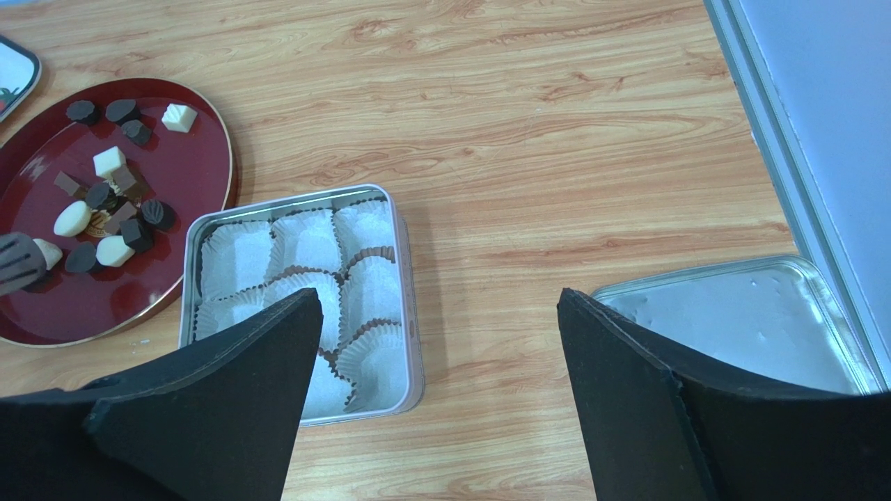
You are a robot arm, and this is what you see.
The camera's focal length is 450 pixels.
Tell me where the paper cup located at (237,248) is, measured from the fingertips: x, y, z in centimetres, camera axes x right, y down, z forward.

(-18.1, -1.8, 25.2)

